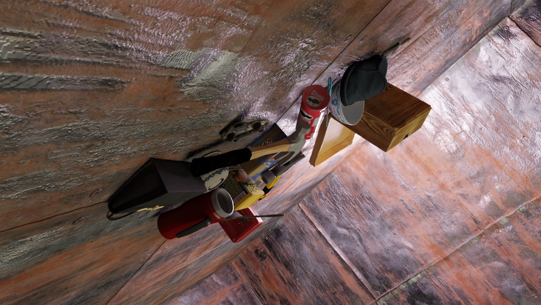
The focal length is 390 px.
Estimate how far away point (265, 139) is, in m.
1.125
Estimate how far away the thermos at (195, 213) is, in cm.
101.5
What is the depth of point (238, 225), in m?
1.371
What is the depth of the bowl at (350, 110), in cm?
115.0
